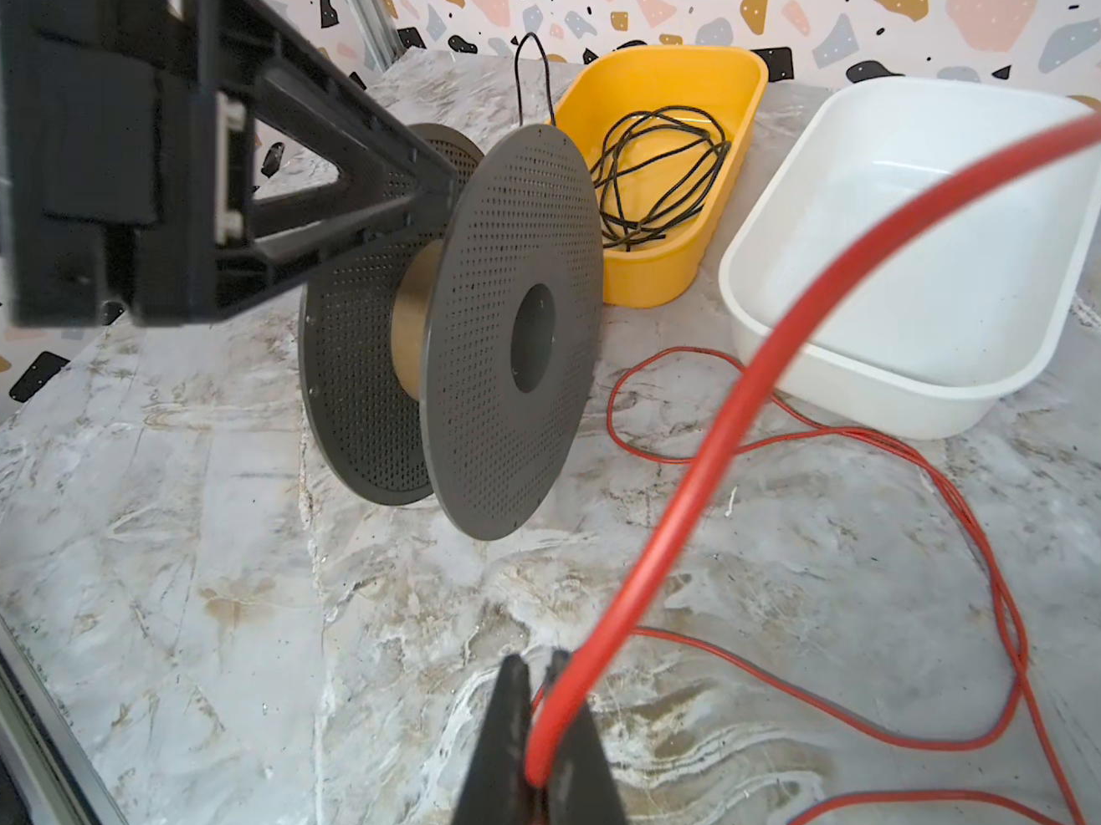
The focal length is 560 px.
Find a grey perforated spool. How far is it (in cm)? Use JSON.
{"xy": [524, 221], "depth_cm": 25.2}
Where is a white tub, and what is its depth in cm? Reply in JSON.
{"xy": [943, 333], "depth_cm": 35.1}
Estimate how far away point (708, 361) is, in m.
0.384
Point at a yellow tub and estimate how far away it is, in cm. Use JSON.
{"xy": [714, 78], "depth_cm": 49.3}
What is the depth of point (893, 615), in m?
0.277
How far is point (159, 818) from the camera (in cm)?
30.7
